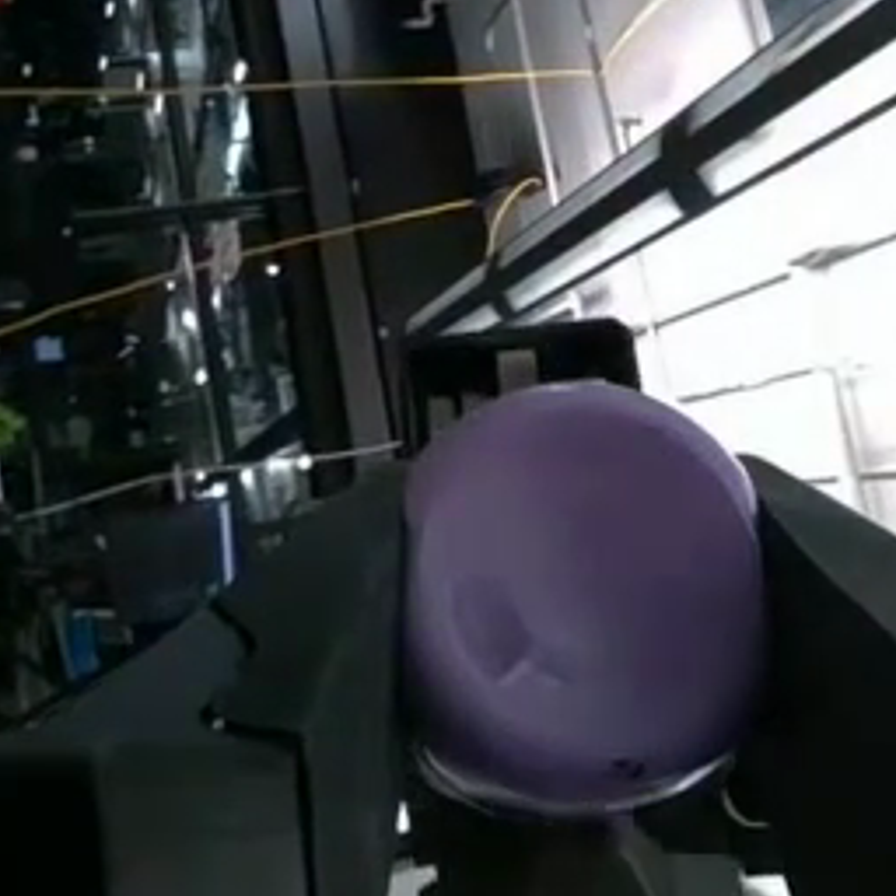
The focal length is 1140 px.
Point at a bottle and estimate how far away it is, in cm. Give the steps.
Position in the image: (579, 596)
Edges: (584, 383), (584, 813)
Span in pixels = 813 - 383 = 430 px
Physical span: about 3.4 cm
Distance = focal length * physical span / span in pixels = 1140 * 3.4 / 430 = 9.0 cm
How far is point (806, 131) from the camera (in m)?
1.95
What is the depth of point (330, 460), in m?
4.89
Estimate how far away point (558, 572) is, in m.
0.09
